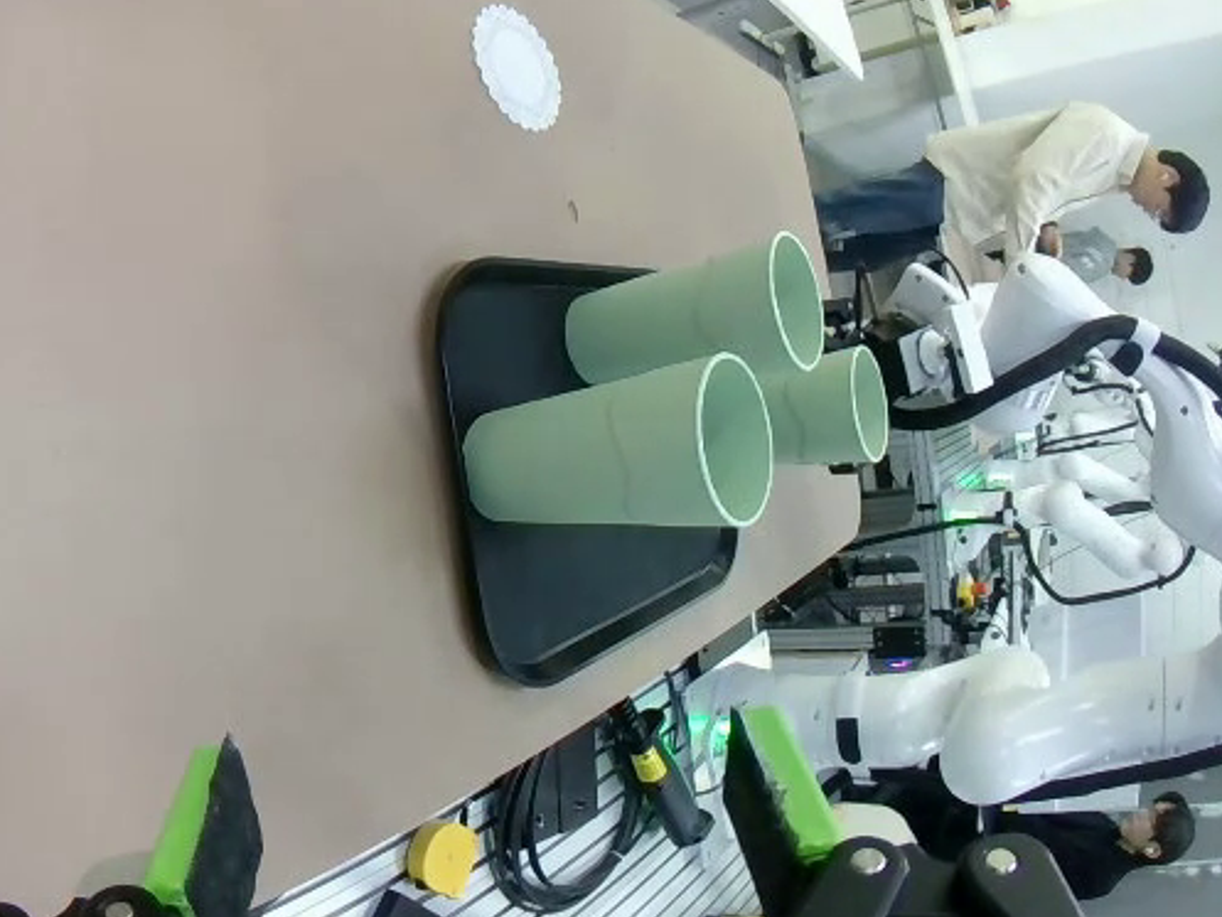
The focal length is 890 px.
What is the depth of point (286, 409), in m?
0.421
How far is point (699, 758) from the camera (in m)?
0.950
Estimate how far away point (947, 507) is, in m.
2.351
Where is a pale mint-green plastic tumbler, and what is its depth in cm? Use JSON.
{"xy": [665, 446], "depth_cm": 40.9}
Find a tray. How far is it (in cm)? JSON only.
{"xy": [561, 593], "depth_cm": 56.8}
